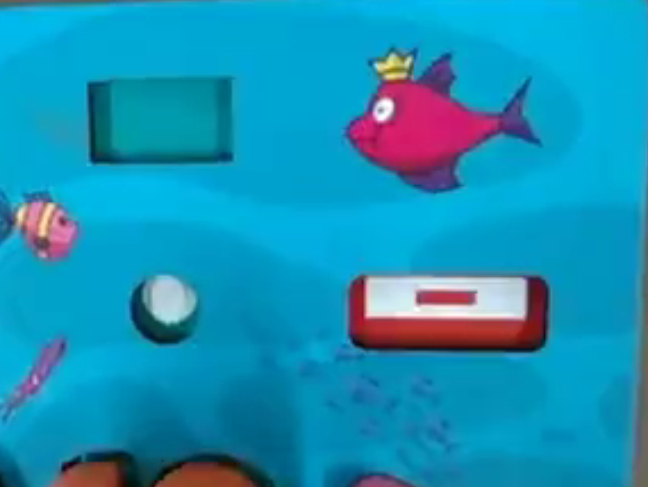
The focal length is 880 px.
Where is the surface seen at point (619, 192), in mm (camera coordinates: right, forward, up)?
(48, 151, 8)

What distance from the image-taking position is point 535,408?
15.5 cm

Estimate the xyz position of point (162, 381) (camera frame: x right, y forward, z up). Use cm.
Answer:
(-2.9, 15.6, -2.5)

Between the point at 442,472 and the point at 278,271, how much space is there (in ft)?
0.149

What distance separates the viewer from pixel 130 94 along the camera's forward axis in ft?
0.497

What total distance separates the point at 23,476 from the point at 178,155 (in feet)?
0.219

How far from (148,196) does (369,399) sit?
2.06 inches

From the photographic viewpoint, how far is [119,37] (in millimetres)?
149

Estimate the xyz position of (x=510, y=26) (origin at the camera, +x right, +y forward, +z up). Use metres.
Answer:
(0.030, 0.148, 0.035)

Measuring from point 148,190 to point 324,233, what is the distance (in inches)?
1.23

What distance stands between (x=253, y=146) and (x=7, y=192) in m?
0.045

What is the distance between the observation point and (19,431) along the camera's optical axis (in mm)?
157

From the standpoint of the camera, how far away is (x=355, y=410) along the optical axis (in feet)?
0.511

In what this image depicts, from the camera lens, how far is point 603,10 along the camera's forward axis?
0.148 meters

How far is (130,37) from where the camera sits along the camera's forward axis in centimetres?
14.9

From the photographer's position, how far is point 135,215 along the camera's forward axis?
15.2 centimetres

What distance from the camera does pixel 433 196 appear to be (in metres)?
0.151
